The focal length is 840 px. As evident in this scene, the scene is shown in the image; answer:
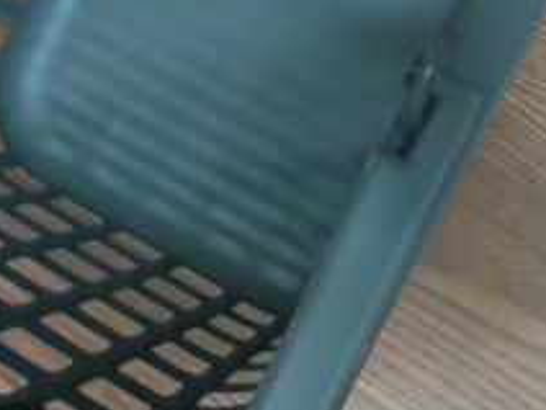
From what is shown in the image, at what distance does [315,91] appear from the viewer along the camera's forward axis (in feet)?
1.48

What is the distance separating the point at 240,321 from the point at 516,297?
13.9 cm

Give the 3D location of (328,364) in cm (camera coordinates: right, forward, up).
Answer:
(1.1, 15.4, -2.8)

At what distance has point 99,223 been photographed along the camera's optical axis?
0.48 m

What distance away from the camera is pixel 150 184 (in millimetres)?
487

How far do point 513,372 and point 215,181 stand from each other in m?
0.19

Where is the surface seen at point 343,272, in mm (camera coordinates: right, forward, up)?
(13, 152, -12)

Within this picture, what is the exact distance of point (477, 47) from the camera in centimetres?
14.7

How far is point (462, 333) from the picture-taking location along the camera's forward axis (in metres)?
0.43

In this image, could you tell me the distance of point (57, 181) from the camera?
0.50 meters

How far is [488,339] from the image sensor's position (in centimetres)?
42.6

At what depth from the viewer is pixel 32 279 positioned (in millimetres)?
383

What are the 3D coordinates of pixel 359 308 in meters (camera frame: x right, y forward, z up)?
(0.016, 0.151, -0.018)

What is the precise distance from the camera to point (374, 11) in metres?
0.44

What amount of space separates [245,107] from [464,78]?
12.73 inches
